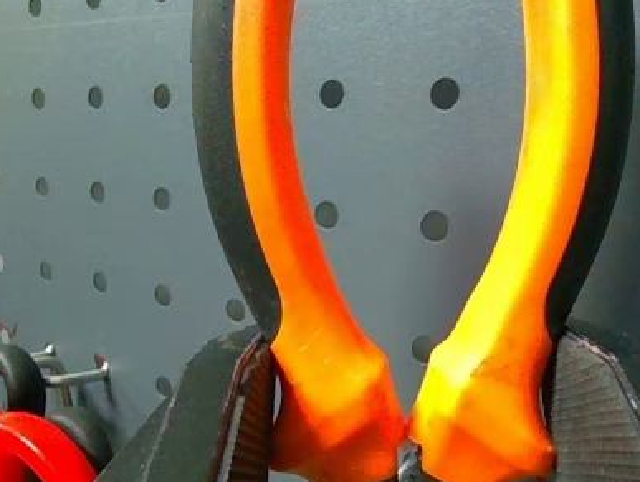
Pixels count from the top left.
Which is more close to camera, the surface at column 397, row 328 or the surface at column 531, row 249?
The surface at column 531, row 249
Please estimate how far the surface at column 40, row 464 lies from the surface at column 531, row 249. [centimetres] Roughly is fine. Spell it out.
Thirteen centimetres
I'd like to know the distance between the surface at column 98, row 416 and the surface at column 344, row 365. [centimetres] Roughly is fine. Spell it out.
Fourteen centimetres
